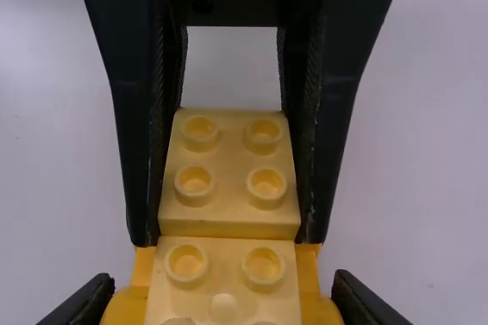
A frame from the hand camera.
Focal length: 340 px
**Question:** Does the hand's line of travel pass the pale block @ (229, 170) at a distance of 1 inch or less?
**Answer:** Nope.

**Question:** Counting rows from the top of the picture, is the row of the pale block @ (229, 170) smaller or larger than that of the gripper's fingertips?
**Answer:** Smaller.

